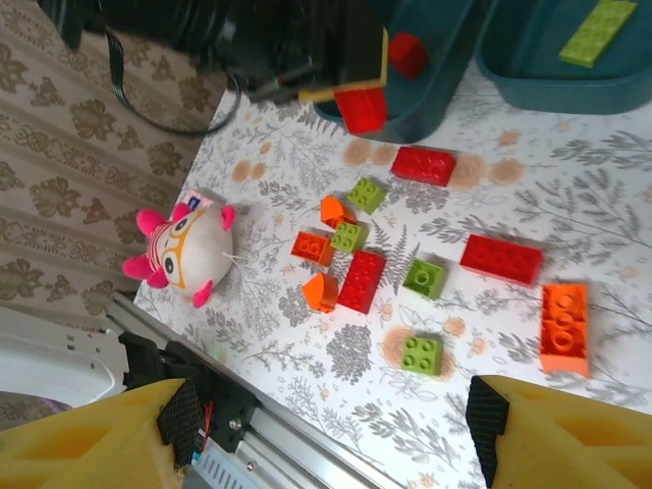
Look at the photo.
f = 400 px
Would you need to slide right to line up with the small green brick at (368, 196)?
A: Yes
B: No
A

Robot, how far forward along the gripper's pointing direction is the small green brick at (368, 196) from your fingertips?
A: 36.7 centimeters
B: 19.7 centimeters
A

